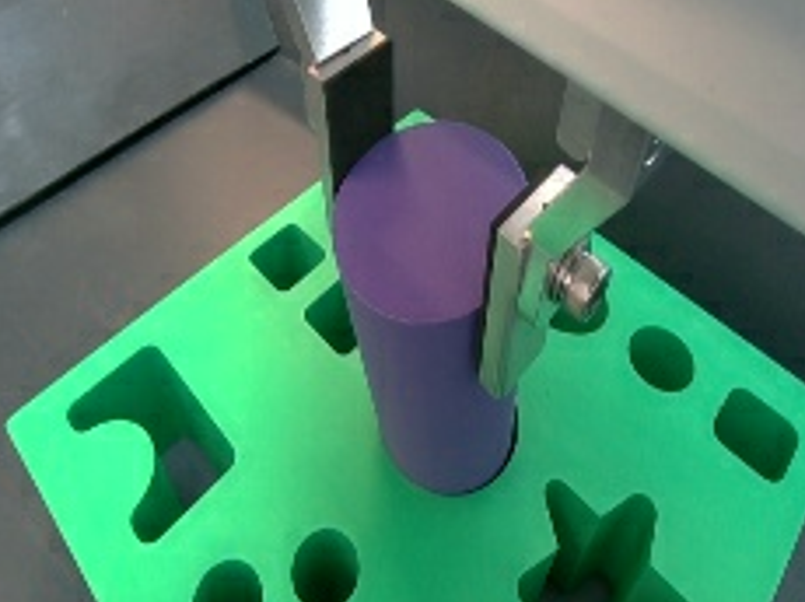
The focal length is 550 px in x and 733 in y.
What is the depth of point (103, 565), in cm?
17.6
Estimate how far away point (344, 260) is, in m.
0.13
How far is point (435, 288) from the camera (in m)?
0.13
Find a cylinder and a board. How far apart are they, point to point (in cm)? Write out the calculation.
Cylinder: at (442, 358), depth ≈ 13.7 cm
Board: at (299, 428), depth ≈ 20.2 cm
Gap across the image ≈ 5.1 cm
Depth gap = 20.2 - 13.7 = 6.5 cm
Total distance = sqrt(gap across the image^2 + depth gap^2) = sqrt(5.1^2 + 6.5^2) = 8.3 cm
